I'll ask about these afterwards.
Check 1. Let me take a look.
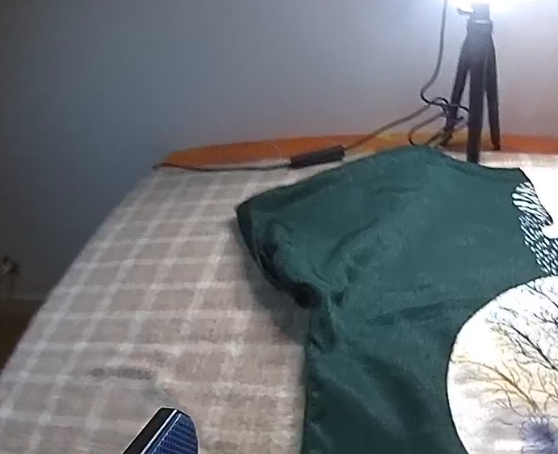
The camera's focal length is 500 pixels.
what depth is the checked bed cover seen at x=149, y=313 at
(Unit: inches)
17 inches

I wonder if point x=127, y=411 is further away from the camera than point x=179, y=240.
nope

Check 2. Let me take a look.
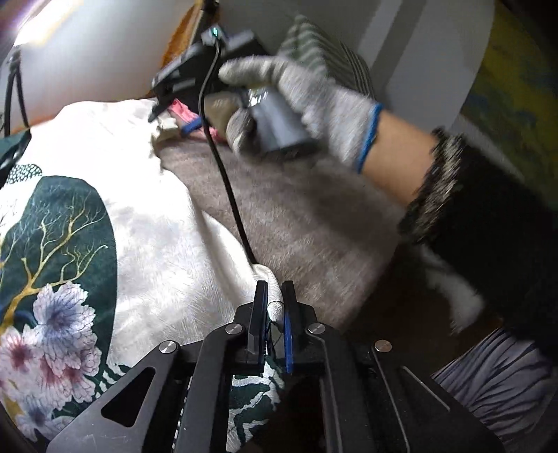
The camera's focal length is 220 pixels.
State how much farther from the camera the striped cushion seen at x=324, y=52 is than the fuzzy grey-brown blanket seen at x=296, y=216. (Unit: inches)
10 inches

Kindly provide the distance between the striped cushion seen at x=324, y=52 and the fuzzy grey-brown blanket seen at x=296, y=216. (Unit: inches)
25 inches

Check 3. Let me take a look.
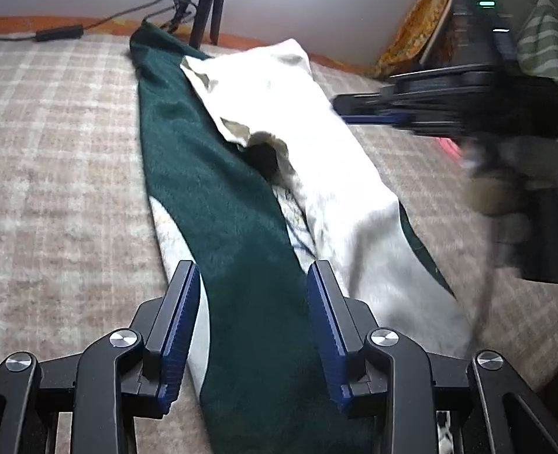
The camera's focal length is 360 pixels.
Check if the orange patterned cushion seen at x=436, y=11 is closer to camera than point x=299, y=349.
nope

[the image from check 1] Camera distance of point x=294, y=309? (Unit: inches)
16 inches

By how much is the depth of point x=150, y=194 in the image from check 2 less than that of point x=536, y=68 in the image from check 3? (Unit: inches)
20 inches

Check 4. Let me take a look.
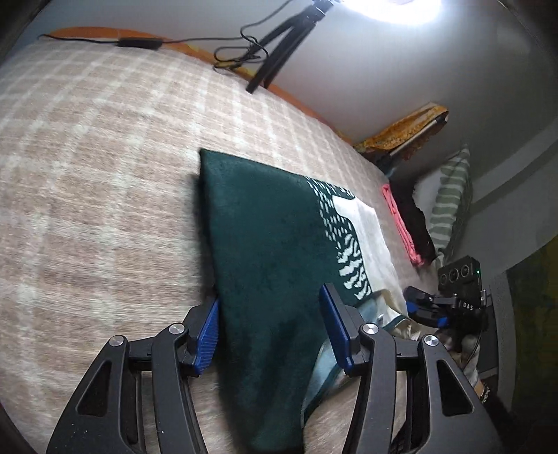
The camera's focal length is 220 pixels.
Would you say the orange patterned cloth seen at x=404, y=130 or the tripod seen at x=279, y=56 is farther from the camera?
the orange patterned cloth

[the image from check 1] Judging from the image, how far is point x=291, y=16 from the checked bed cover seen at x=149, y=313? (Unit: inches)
16 inches

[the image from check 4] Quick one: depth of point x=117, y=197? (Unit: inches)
4 inches

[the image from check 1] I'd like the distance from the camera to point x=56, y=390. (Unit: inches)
14 inches

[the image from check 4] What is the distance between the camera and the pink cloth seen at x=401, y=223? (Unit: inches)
17 inches

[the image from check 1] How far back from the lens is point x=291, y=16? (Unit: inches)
24 inches

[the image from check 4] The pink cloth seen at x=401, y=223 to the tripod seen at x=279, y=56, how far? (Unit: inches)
17 inches

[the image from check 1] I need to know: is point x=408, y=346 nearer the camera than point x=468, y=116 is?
yep

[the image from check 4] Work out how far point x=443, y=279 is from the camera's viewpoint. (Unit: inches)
10 inches

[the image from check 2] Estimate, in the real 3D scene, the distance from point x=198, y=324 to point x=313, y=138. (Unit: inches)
6 inches

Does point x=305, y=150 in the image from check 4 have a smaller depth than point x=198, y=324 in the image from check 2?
nope

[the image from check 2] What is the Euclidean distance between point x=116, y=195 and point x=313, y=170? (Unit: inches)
11 inches

